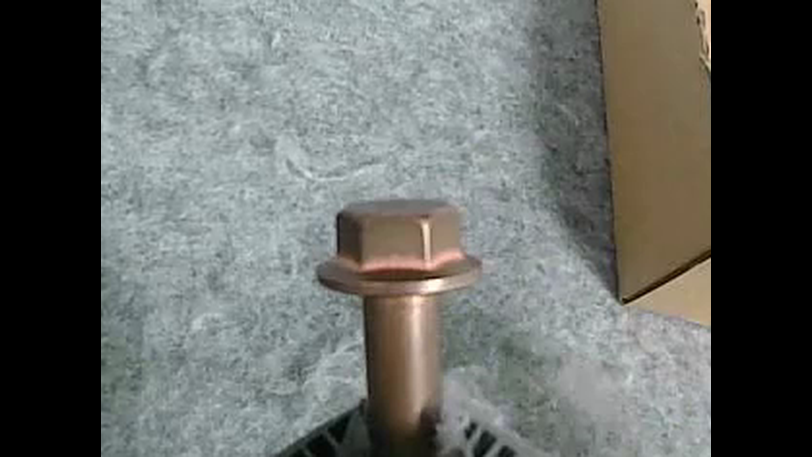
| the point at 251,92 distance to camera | 23.0 centimetres |
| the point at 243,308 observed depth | 20.0 centimetres |
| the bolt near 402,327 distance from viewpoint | 10.9 centimetres |
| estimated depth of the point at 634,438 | 22.8 centimetres |
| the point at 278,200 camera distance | 21.8 centimetres |
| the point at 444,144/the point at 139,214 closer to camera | The point at 139,214 |
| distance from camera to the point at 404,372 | 11.1 centimetres |
